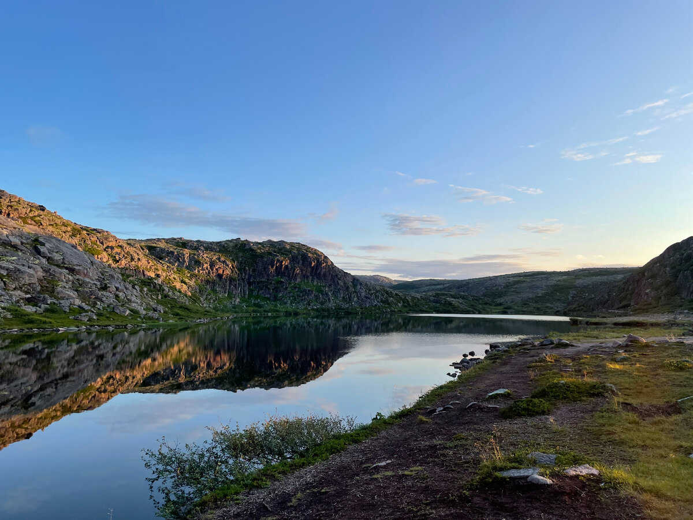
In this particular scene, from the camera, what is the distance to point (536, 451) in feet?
55.7

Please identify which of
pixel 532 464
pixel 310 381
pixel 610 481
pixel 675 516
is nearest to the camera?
pixel 675 516

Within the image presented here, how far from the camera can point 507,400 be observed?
31.1m

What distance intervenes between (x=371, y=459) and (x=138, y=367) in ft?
178

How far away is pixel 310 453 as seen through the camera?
24953 mm

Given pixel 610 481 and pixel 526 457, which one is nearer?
pixel 610 481

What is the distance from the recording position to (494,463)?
15.7 meters

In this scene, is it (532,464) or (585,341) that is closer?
(532,464)

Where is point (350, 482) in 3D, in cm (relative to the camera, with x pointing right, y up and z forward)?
(23, -1184, 1852)

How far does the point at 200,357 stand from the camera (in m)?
74.8

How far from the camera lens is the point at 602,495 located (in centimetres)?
1219

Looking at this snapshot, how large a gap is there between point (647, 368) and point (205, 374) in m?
61.0

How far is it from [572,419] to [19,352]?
8364cm

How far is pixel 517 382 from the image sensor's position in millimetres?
39031

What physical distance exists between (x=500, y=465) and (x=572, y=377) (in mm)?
26017

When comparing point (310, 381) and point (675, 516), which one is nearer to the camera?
point (675, 516)

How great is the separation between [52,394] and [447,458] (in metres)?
46.4

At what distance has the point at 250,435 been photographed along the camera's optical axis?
26672 mm

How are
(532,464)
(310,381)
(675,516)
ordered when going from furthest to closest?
1. (310,381)
2. (532,464)
3. (675,516)

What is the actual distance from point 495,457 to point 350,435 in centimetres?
1377

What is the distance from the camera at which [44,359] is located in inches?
2308

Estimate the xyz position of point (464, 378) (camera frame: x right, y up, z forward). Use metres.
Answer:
(16.01, -16.01, 47.09)

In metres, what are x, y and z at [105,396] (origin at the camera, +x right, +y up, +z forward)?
(-29.93, -16.96, 43.12)
